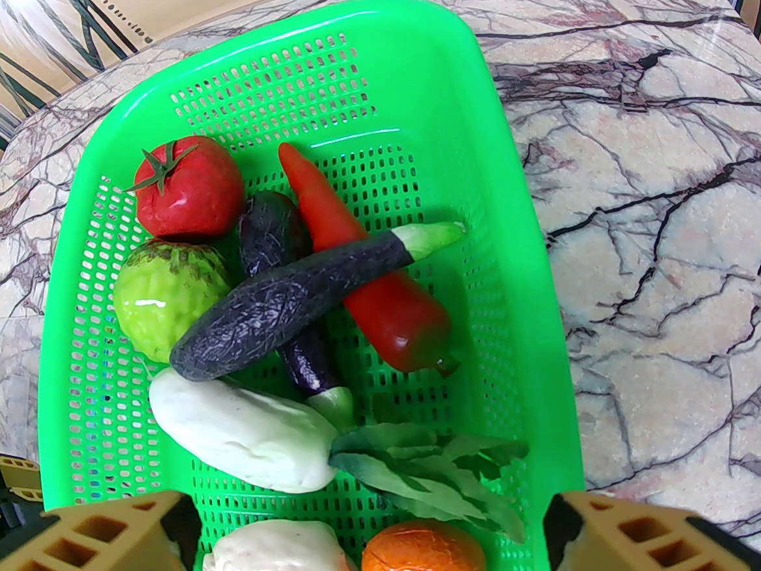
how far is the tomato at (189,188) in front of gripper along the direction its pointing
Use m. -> Roughly 0.182 meters.
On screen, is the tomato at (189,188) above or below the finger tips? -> Above.
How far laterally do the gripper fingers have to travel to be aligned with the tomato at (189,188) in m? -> 0.114 meters left.
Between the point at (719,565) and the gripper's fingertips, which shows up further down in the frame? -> The point at (719,565).
